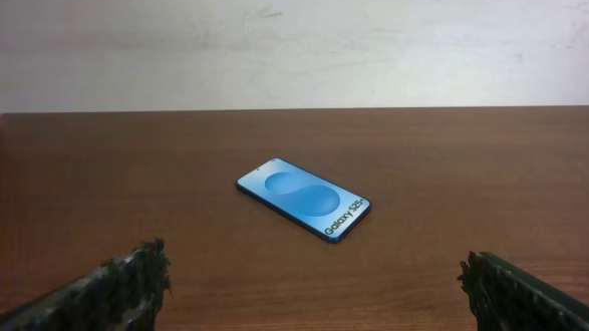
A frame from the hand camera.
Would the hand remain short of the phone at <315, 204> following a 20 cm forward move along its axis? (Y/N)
Y
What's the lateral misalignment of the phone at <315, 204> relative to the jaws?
left by 0.6 cm
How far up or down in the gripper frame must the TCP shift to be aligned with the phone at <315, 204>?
down by 14.7 cm
